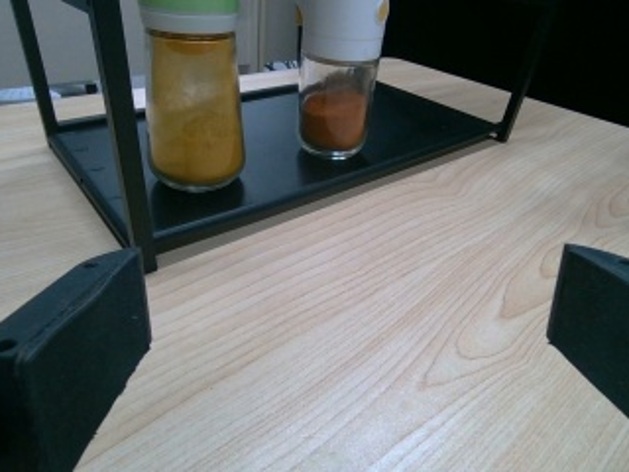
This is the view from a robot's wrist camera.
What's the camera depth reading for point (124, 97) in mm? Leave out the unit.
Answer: 200
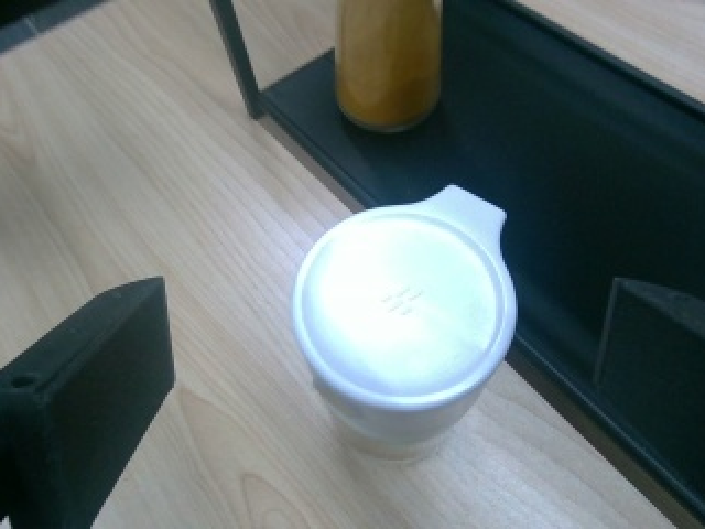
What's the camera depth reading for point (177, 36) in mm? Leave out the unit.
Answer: 511
